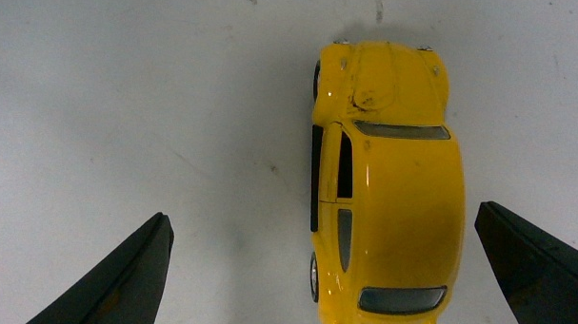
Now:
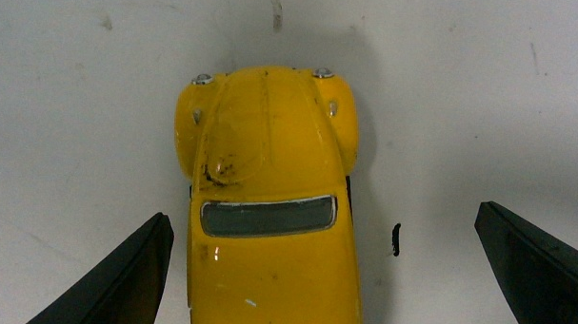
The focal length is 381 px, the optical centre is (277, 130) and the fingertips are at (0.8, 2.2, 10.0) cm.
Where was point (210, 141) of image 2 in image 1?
[355, 80]
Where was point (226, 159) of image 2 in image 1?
[367, 93]
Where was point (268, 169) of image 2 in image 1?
[397, 103]
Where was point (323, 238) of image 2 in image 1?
[446, 143]
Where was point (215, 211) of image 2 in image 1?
[363, 125]
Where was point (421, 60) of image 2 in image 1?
[478, 56]
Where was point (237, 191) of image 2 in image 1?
[375, 115]
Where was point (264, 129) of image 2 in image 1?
[394, 76]
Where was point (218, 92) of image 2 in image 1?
[357, 50]
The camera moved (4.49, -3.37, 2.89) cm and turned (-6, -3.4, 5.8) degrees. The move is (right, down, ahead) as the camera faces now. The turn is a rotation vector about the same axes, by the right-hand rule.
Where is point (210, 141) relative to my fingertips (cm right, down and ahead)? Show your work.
In image 1: (355, 80)
Lens distortion: small
Corrected for the turn = (355, 80) rotated by (6, 3.4, -5.8) degrees = (373, 29)
Parallax in x = 373 − 210 = 163 px
Pixels from centre = 373 − 277 = 96 px
Depth = (focal length × move right − pixels from centre × move ahead) / parallax = (381 × 4.49 − 96 × 2.89) / 163 = (1710.69 − 277.44) / 163 = 1433.25 / 163 = 8.8 cm
Right of the camera = (x − centre x) × depth / focal length = (210 − 277) × 8.8 / 381 = -1.5 cm
Down from the camera = (y − centre y) × depth / focal length = (141 − 130) × 8.8 / 381 = 0.3 cm
Offset = (right, down, depth) − fingertips = (-1.5, 0.3, 8.8) − (0.8, 2.2, 10.0) = (-2.3, -1.9, -1.2) cm
Between the fingers? no
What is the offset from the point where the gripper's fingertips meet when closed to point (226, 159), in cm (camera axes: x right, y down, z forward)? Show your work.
In image 1: (367, 93)
Lens distortion: small
Corrected for the turn = (367, 93) rotated by (6, 3.4, -5.8) degrees = (387, 41)
Parallax in x = 387 − 226 = 161 px
Pixels from centre = 387 − 277 = 110 px
Depth = (focal length × move right − pixels from centre × move ahead) / parallax = (381 × 4.49 − 110 × 2.89) / 161 = (1710.69 − 317.9) / 161 = 1392.79 / 161 = 8.7 cm
Right of the camera = (x − centre x) × depth / focal length = (226 − 277) × 8.7 / 381 = -1.2 cm
Down from the camera = (y − centre y) × depth / focal length = (159 − 130) × 8.7 / 381 = 0.7 cm
Offset = (right, down, depth) − fingertips = (-1.2, 0.7, 8.7) − (0.8, 2.2, 10.0) = (-2.0, -1.5, -1.3) cm
Between the fingers? no
